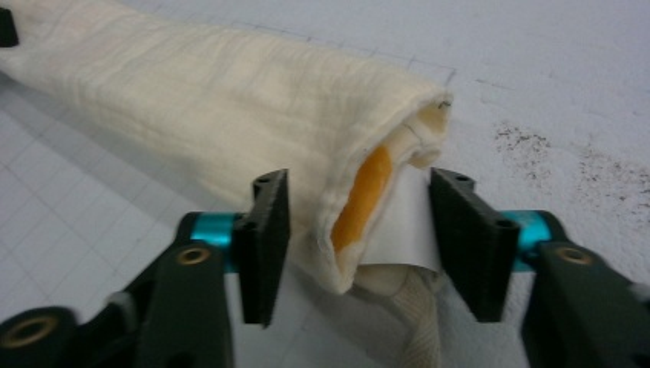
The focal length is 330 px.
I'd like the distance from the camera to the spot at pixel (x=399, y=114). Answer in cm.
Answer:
Approximately 9.3 cm.
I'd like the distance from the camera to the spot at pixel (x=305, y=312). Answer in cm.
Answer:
Approximately 10.7 cm.
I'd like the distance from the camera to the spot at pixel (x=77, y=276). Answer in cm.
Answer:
Approximately 13.5 cm.
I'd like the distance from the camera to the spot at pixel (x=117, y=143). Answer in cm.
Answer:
Approximately 17.2 cm.
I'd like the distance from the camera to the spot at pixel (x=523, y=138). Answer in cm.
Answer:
Approximately 11.9 cm.
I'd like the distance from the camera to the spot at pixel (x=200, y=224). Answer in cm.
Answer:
Approximately 7.8 cm.
